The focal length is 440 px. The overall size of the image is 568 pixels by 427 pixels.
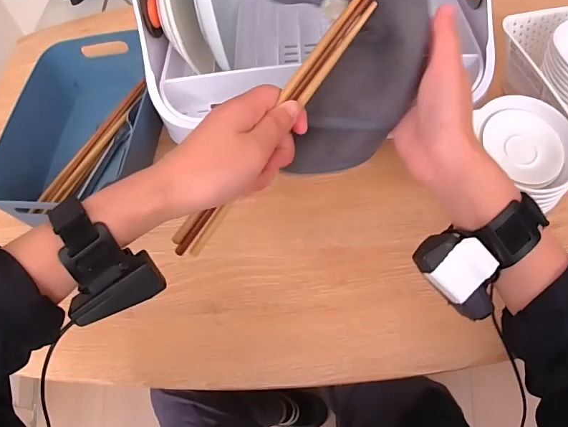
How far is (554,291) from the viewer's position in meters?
0.27

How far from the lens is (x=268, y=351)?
39.2 centimetres

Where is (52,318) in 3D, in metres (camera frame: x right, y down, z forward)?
(-0.145, 0.067, 0.244)

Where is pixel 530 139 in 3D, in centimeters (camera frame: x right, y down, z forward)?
(24.2, -7.0, 37.7)

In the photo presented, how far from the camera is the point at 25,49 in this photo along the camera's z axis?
0.65m

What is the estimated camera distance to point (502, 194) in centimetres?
27.1

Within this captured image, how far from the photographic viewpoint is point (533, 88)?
0.41m

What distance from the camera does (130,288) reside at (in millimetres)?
286

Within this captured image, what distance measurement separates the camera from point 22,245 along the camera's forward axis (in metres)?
0.23

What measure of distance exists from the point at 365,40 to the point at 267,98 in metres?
0.10

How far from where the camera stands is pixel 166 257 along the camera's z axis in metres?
0.45

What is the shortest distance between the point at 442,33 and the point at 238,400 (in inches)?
26.62

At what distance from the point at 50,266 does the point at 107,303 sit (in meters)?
0.06

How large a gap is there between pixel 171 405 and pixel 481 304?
55.2cm

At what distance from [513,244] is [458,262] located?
40mm

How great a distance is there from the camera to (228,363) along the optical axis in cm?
39.2

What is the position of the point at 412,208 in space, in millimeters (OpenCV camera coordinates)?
(133, -4, 444)
